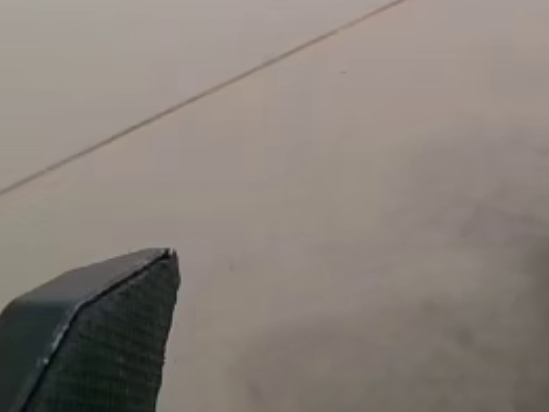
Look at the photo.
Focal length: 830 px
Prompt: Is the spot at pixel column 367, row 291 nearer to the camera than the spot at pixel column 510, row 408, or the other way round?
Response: the spot at pixel column 510, row 408

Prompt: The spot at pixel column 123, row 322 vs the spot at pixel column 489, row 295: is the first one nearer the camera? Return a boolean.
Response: true

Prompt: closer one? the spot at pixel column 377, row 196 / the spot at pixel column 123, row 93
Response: the spot at pixel column 377, row 196

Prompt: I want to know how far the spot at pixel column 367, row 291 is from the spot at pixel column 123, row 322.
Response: 12.7 cm

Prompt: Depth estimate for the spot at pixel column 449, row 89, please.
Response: 29.7 cm

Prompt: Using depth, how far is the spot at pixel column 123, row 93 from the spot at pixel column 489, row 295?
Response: 19.0 cm

